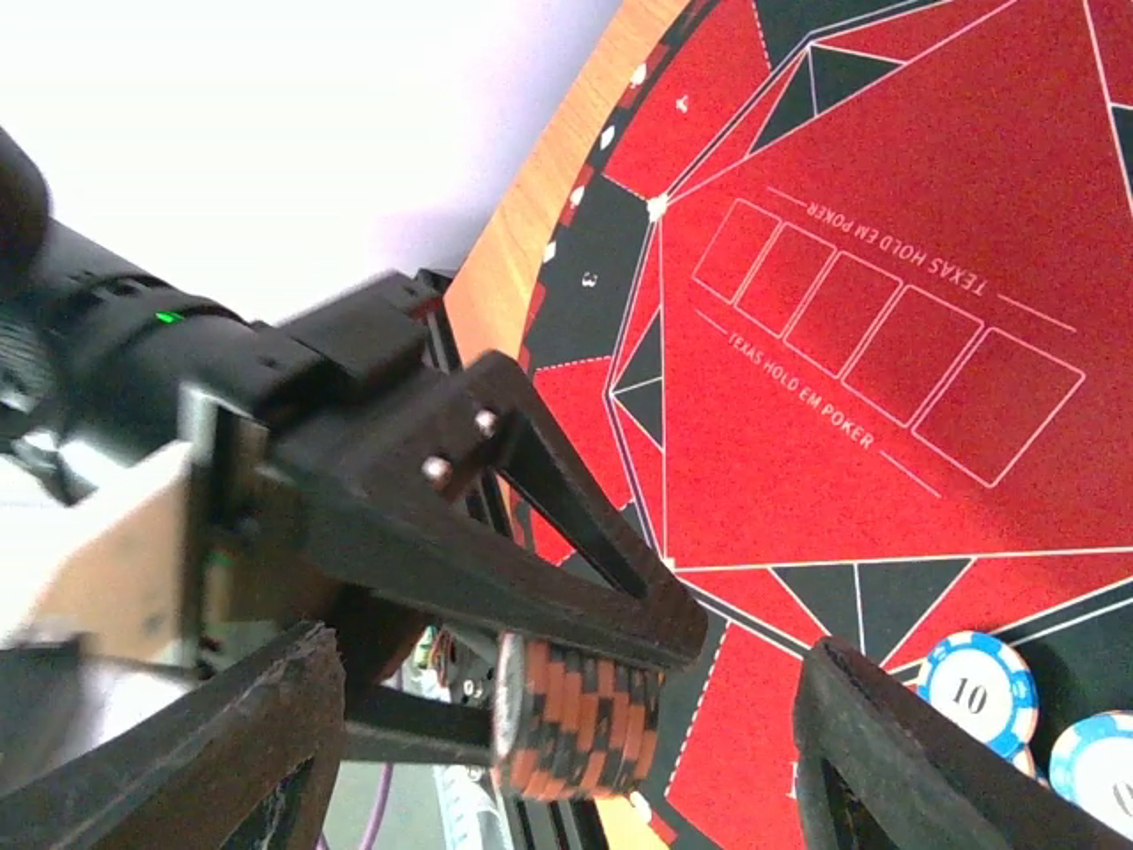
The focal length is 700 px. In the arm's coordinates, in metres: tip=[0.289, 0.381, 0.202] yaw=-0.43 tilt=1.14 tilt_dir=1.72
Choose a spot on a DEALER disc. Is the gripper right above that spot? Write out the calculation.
DEALER disc: pixel (974, 680)
Going straight down, the gripper lands at: (1066, 675)
Gap right in the image: about -0.024 m
Gap up in the image: about -0.001 m
Image right, in the arm's axes = (cos(yaw), sin(yaw)) = (cos(-0.43), sin(-0.43)) = (0.909, -0.417)
Image up, in the arm's axes = (-sin(yaw), cos(yaw)) = (0.417, 0.909)
Move = gap right * image right + gap up * image up = -0.024 * (0.909, -0.417) + (-0.001) * (0.417, 0.909) = (-0.022, 0.009) m
New position = tip + move = (0.289, 0.381) + (-0.022, 0.009) = (0.267, 0.390) m
Distance to move = sqrt((-0.022)^2 + 0.009^2) = 0.024 m
Lined up (within 0.02 m)? 0.024 >= 0.02, so no
